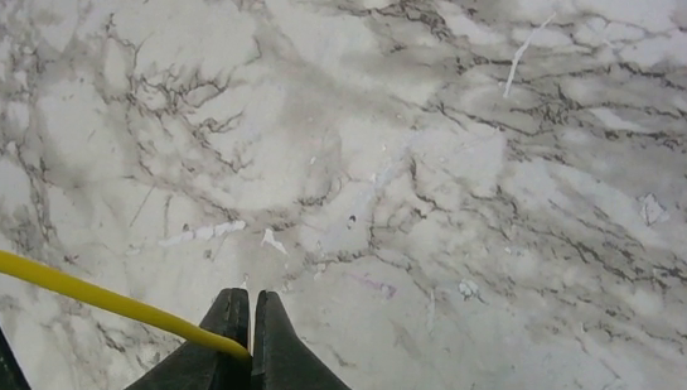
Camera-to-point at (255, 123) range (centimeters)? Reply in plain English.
The estimated depth of the point at (255, 123) from the camera is 30.0 centimetres.

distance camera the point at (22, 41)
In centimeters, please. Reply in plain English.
In this image, the depth of the point at (22, 41) is roughly 44.7 centimetres.

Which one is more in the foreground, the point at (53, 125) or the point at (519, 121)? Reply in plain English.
Comparing the point at (53, 125) with the point at (519, 121), the nearer to the camera is the point at (519, 121).

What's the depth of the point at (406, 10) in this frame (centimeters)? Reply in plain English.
In this image, the depth of the point at (406, 10) is roughly 28.0 centimetres.

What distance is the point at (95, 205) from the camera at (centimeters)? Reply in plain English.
The point at (95, 205) sits 33.9 centimetres from the camera.

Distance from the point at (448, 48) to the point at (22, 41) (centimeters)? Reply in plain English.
The 3D distance between the point at (22, 41) and the point at (448, 48) comes to 37.8 centimetres.

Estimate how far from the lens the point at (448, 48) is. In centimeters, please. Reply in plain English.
In camera coordinates, the point at (448, 48) has a depth of 26.3 centimetres.

